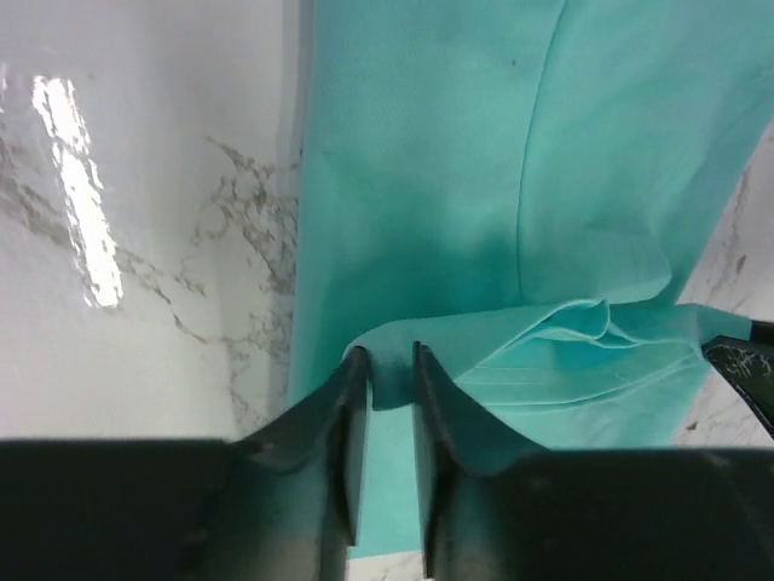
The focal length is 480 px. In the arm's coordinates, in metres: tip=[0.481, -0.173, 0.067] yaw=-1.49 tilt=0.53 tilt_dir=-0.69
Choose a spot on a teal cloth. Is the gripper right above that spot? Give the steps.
Teal cloth: pixel (523, 164)
Where the gripper would land: (382, 343)
Offset right in the picture: about 0.072 m
Offset up in the picture: about 0.043 m
Picture right, in the arm's axes = (cos(yaw), sin(yaw)) = (cos(-1.49), sin(-1.49)) = (0.081, -0.997)
Picture up, in the arm's axes = (-sin(yaw), cos(yaw)) = (0.997, 0.081)
Move = offset right * picture right + offset up * picture up = 0.072 * (0.081, -0.997) + 0.043 * (0.997, 0.081) = (0.049, -0.068) m
Target = tip + move = (0.481, -0.173) + (0.049, -0.068) = (0.530, -0.241) m
Length of the move = sqrt(0.049^2 + (-0.068)^2) = 0.084 m
Lined up (within 0.02 m)? 0.084 >= 0.02, so no
